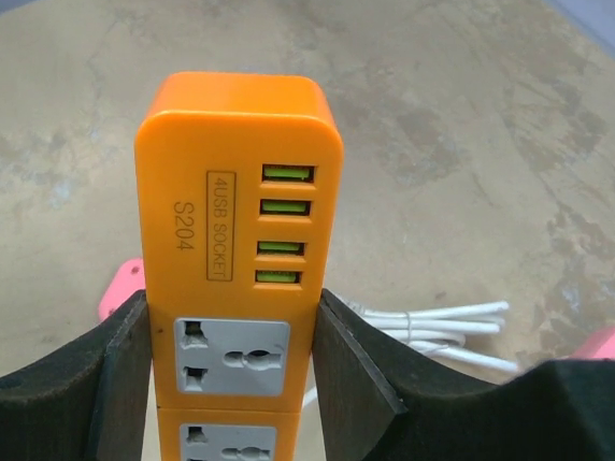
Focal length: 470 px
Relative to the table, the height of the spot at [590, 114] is 0.0 cm.
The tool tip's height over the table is 21.9 cm.
